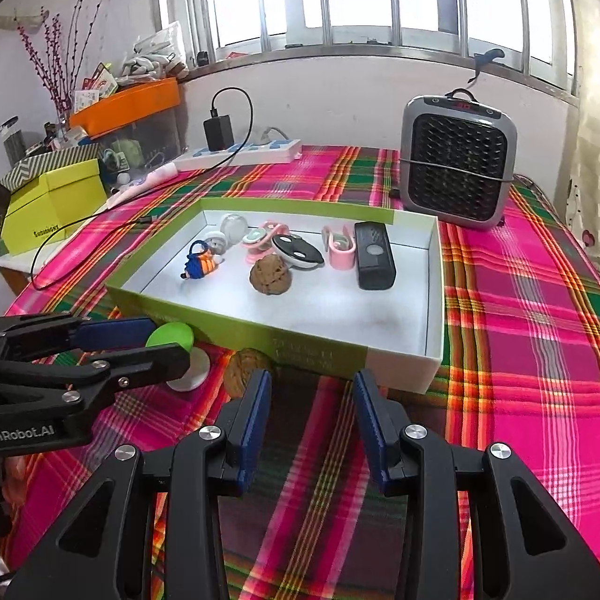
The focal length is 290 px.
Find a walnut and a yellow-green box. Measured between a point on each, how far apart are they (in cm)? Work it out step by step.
Walnut: pixel (270, 276), depth ~ 19.8 cm
Yellow-green box: pixel (75, 188), depth ~ 36.2 cm
Offset in the image plane ~ 44.0 cm
Depth offset = 36.2 - 19.8 = 16.4 cm
Distance = sqrt(offset in the image plane**2 + depth offset**2) = sqrt(44.0**2 + 16.4**2) = 47.0 cm
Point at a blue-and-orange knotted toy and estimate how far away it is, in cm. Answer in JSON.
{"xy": [200, 264], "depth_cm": 22.9}
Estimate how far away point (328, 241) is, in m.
0.236
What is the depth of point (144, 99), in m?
0.412
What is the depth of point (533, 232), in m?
0.267
